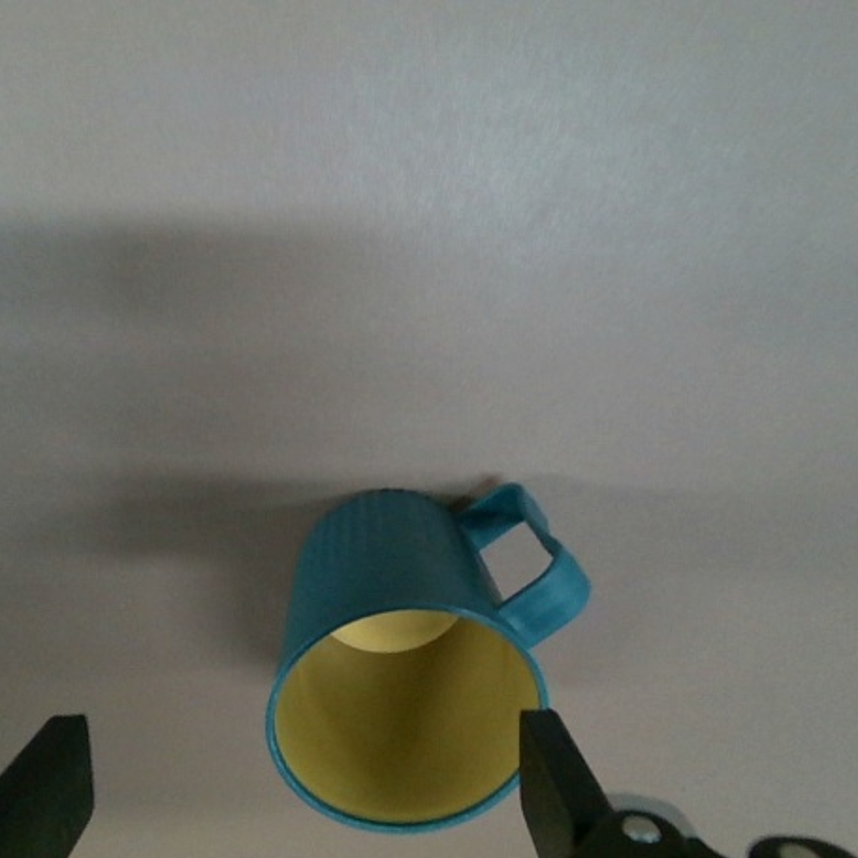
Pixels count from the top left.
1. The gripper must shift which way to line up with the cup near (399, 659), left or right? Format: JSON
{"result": "right"}
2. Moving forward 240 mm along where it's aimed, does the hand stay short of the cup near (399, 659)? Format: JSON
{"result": false}
